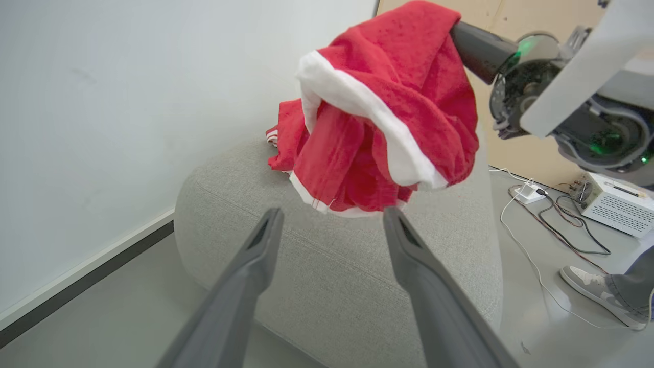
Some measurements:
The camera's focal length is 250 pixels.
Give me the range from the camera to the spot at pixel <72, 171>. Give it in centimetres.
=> 44.1
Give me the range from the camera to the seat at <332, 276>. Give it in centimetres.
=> 33.6
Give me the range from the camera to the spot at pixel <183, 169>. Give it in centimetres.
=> 66.9
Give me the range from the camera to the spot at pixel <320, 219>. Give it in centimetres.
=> 36.7
